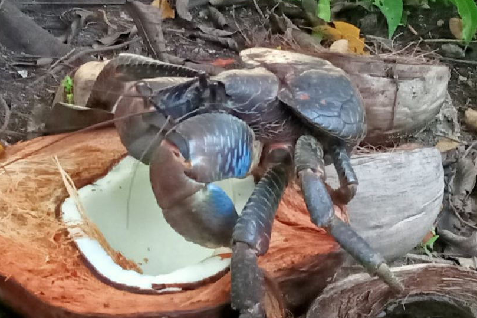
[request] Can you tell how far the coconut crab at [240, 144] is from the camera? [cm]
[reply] Approximately 54.9 centimeters.
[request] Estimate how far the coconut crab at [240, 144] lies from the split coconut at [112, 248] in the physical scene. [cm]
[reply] The distance is about 12.5 centimeters.
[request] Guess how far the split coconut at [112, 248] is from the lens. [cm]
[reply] Around 61.2 centimeters.
